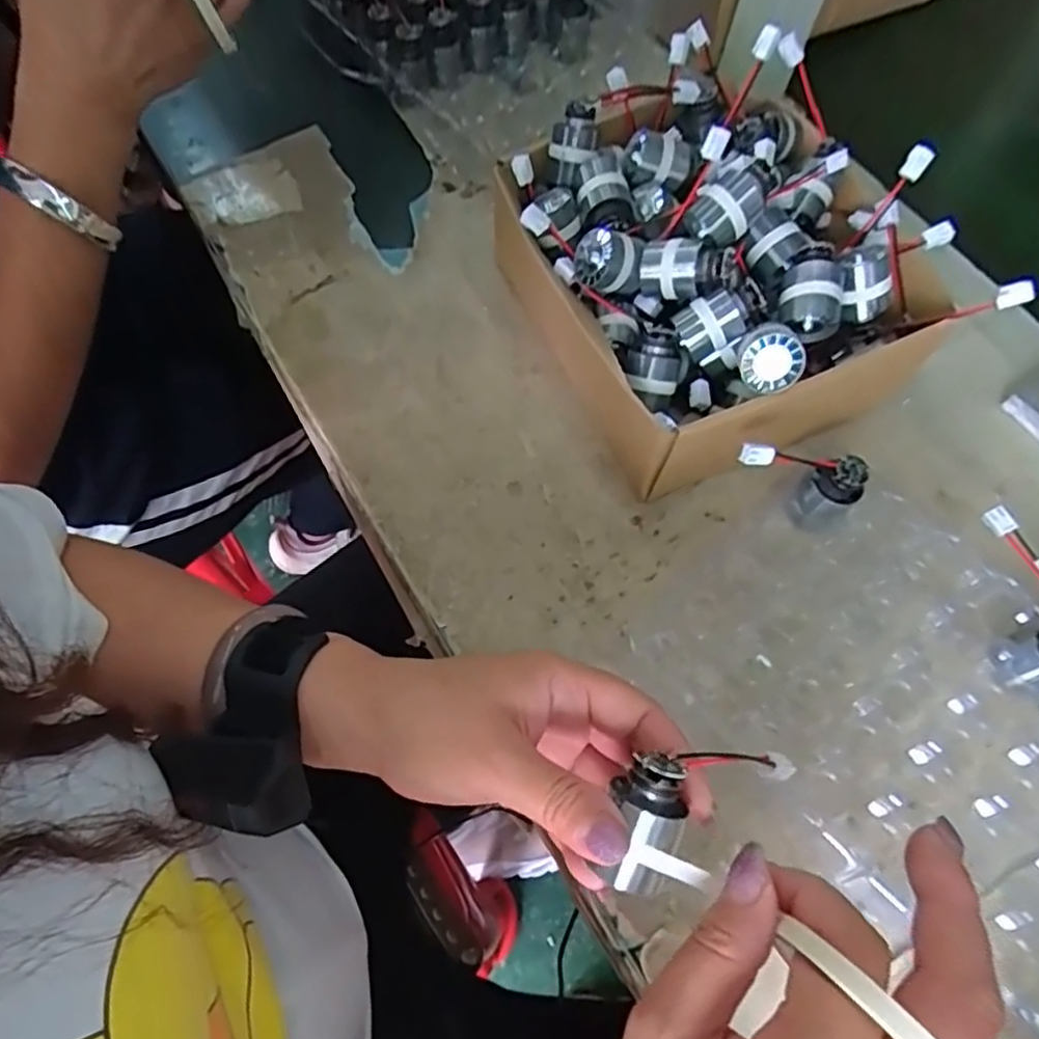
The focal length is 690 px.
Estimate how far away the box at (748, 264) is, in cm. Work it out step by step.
Endpoints: (570, 99), (860, 500)
Physical size ≈ 28.7 cm
Apparent size = sqrt((860 - 570)^2 + (500 - 99)^2) = 495 px
Depth = focal length * physical size / apparent size = 690 * 28.7 / 495 = 40.0 cm
